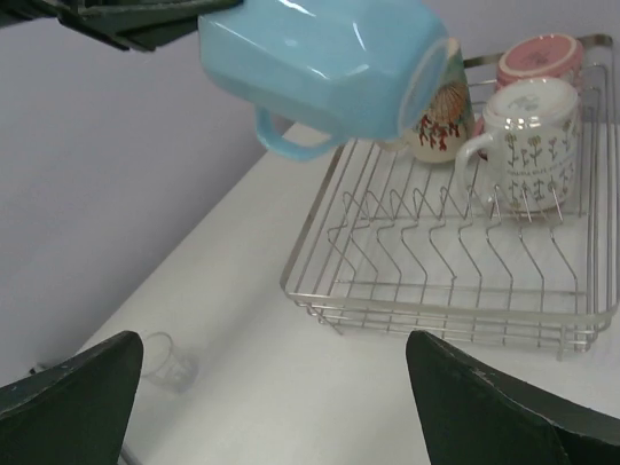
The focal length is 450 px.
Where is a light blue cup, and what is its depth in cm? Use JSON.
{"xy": [348, 69], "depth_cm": 19.2}
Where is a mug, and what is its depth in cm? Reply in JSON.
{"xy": [530, 138], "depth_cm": 44.4}
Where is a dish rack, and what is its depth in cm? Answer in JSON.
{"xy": [400, 254], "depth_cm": 58.7}
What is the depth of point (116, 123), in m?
0.737
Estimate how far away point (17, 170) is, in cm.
66.1
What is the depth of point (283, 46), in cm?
20.3
